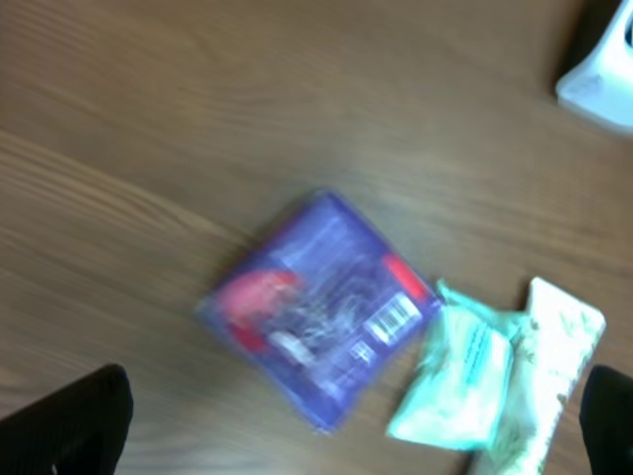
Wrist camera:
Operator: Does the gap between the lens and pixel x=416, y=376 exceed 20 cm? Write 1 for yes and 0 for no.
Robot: 1
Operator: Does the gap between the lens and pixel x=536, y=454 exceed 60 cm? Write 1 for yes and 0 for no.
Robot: 0
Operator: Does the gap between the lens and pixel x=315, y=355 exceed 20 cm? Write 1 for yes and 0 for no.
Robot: 1
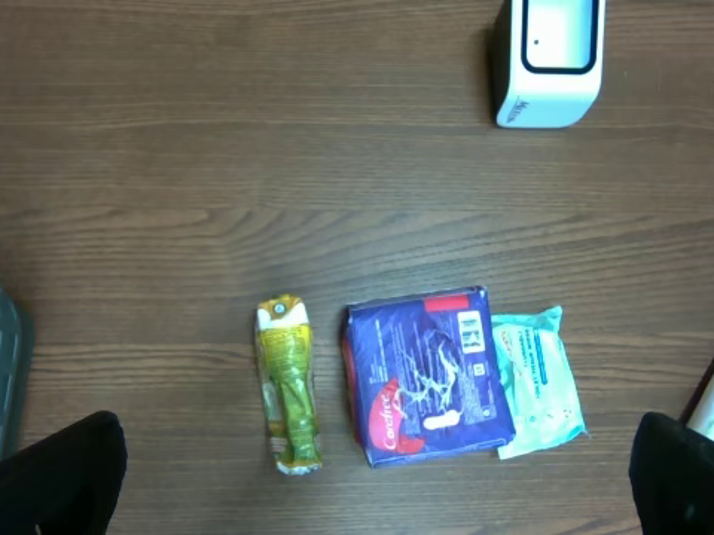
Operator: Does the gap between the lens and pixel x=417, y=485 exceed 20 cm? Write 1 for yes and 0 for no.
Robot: 1
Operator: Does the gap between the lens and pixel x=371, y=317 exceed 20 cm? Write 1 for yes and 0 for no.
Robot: 1
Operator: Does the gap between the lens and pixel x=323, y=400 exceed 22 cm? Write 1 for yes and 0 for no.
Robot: 1
